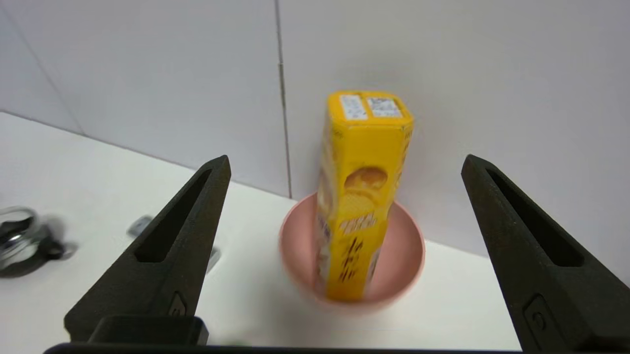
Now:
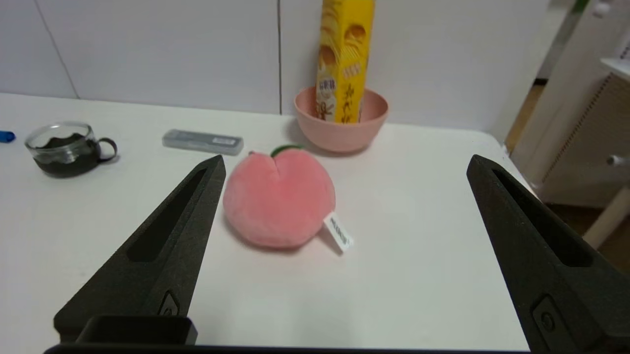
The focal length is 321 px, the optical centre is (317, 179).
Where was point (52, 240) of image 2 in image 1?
out of view
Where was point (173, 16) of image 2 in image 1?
[158, 76]
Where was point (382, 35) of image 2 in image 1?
[435, 142]
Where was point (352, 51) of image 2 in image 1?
[361, 201]
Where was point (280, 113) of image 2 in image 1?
[290, 197]
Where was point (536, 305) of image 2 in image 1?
on the gripper
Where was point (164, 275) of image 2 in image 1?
on the gripper
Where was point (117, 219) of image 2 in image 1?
out of view
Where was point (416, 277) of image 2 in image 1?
out of view
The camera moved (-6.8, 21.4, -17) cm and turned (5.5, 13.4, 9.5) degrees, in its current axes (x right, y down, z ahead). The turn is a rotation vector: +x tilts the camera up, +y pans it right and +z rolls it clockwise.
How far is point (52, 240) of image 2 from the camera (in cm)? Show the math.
Match in image 1: out of view, so can't triangulate
Depth ≈ 35.3 cm
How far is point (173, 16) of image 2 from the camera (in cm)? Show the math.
Match in image 1: (158, 76)
Lens distortion: small
Without the rotation = (158, 76) rotated by (-5.5, -13.4, -9.5) degrees = (40, 133)
Shift in x = 40 - 173 = -133 px
Pixels from centre = 40 - 317 = -277 px
Depth = (focal length · move right - pixels from centre · move ahead) / shift = (321 · (-6.8) - (-277) · (-17)) / (-133) = (-2182.8 - 4709) / (-133) = -6891.8 / (-133) = 51.8 cm
